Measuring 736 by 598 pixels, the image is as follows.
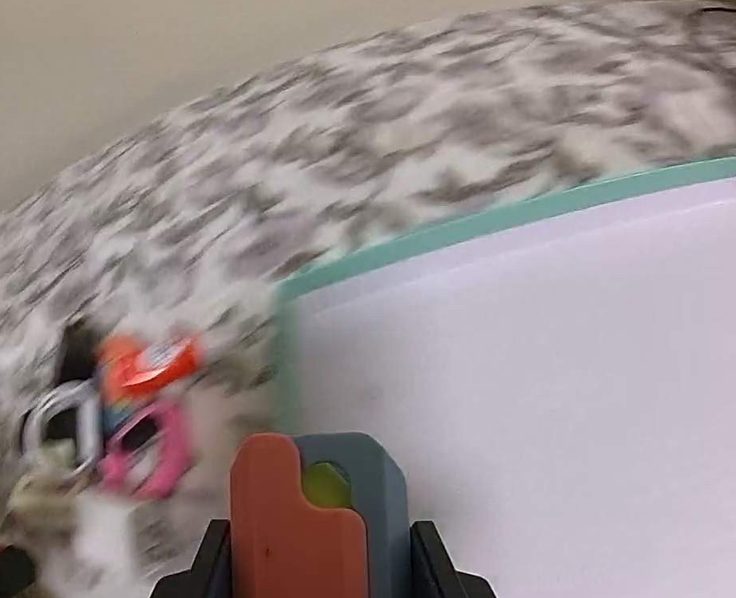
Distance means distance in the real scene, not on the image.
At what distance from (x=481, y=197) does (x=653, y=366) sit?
0.141m

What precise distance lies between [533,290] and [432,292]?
5.2 cm

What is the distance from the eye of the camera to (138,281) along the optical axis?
1.192 feet

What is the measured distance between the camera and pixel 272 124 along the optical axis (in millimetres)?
424

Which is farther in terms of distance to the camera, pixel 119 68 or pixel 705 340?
pixel 119 68

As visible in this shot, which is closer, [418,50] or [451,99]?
[451,99]

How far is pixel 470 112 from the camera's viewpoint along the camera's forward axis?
13.29 inches

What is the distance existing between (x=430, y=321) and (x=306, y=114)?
258mm

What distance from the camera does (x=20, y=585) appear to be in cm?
13.5

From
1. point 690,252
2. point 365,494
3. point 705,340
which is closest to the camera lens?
point 365,494

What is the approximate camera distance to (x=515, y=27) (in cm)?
40.0

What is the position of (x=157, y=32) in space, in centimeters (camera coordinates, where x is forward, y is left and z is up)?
(47.9, 22.8, 32.7)

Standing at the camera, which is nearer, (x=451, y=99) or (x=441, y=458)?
(x=441, y=458)

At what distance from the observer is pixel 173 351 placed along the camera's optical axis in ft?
0.861

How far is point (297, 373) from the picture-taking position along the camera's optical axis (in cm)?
24.2

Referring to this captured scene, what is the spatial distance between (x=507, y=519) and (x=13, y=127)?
779mm

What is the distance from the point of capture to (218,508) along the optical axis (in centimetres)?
22.6

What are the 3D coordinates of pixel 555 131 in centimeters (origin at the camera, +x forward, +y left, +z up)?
(30.0, -12.4, 11.6)

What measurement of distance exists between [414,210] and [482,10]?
30.2 cm

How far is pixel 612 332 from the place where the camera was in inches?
8.23

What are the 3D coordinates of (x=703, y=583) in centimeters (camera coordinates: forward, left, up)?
(13.4, -13.6, -9.9)

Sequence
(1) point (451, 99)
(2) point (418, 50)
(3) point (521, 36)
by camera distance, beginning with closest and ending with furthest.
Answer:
(1) point (451, 99), (3) point (521, 36), (2) point (418, 50)

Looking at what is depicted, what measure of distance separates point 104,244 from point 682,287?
45.3 centimetres
